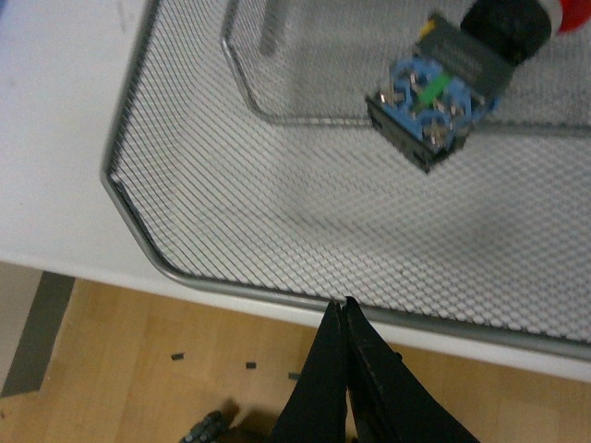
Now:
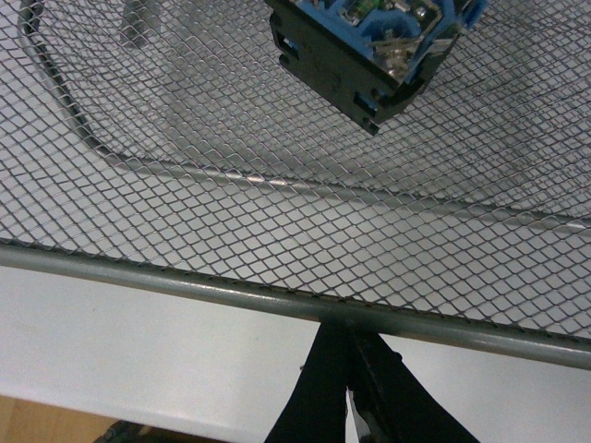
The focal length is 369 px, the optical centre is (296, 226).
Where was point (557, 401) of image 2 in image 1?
out of view
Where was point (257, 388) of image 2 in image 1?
[370, 285]
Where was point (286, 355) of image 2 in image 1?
[393, 260]
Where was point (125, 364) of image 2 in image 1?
[269, 270]
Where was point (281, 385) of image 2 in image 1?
[389, 283]
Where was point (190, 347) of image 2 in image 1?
[318, 257]
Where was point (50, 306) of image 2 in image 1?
[214, 232]
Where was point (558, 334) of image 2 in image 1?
on the gripper
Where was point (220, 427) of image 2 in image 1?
hidden
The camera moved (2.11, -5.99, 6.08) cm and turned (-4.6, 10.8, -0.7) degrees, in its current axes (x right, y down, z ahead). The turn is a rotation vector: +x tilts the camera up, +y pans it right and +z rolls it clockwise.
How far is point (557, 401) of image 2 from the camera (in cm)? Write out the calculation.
In image 1: out of view, so can't triangulate
Depth ~ 16.7 cm
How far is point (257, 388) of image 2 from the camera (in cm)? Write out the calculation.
In image 1: (370, 285)
Lens distortion: small
Without the rotation = (370, 285) rotated by (4.6, -10.8, 0.7) degrees = (299, 254)
Disparity in y = 254 - 388 = -134 px
Pixels from centre = 254 - 226 = 28 px
Depth = (focal length * move down - pixels from centre * move ahead) / disparity = (369 * (-5.99) - 28 * 6.08) / (-134) = (-2210.31 - 170.24) / (-134) = -2380.55 / (-134) = 17.8 cm
